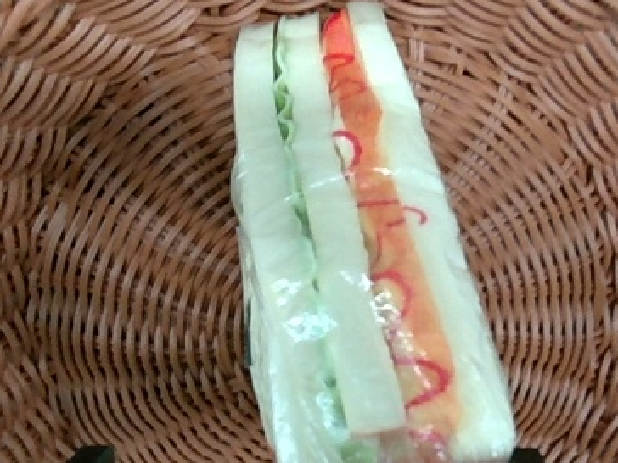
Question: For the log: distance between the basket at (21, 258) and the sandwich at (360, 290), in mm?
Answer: 144 millimetres

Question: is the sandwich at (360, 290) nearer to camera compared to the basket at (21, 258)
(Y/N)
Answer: Y

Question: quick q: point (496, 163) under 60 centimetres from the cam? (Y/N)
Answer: Y

